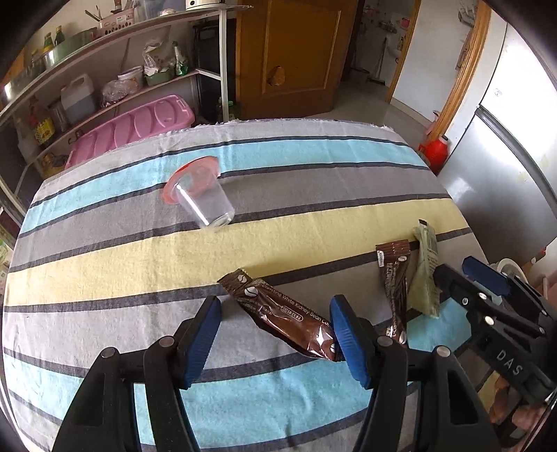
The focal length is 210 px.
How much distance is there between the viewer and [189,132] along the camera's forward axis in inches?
8.38

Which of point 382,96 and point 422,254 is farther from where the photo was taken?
point 382,96

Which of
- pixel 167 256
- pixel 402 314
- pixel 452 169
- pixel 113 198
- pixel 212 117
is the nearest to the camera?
pixel 402 314

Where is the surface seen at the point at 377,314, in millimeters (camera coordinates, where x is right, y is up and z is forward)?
(69, -48, 128)

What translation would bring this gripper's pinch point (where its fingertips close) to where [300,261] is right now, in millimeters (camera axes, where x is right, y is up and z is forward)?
(17, 23, 14)

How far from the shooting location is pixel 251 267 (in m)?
0.139

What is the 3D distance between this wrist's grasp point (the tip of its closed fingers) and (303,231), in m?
0.054

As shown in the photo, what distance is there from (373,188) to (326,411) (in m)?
0.191

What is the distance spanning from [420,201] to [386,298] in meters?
0.126

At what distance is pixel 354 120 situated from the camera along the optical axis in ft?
4.398

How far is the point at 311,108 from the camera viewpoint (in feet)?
3.960

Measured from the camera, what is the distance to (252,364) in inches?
4.24

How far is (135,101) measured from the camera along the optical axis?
0.683 metres

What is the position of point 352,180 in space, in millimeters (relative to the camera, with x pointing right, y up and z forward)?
(73, 61, 192)

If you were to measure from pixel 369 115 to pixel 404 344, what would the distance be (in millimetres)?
1911

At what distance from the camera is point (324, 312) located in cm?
12.7

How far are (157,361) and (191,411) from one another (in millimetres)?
60

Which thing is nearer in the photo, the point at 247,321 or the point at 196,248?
the point at 247,321

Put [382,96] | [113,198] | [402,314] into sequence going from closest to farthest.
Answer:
1. [402,314]
2. [113,198]
3. [382,96]

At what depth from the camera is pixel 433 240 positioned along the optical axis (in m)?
0.143

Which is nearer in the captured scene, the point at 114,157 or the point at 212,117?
the point at 114,157

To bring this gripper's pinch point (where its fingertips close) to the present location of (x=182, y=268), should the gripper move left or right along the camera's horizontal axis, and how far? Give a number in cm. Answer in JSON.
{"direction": "left", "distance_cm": 6.3}

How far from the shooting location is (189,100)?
36.52 inches

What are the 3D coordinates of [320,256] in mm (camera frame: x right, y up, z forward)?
(31, -9, 147)

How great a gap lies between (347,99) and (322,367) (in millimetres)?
2136

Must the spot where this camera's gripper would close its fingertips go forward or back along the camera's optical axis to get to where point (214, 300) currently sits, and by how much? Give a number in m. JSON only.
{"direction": "back", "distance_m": 0.020}

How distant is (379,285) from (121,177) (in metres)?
0.260
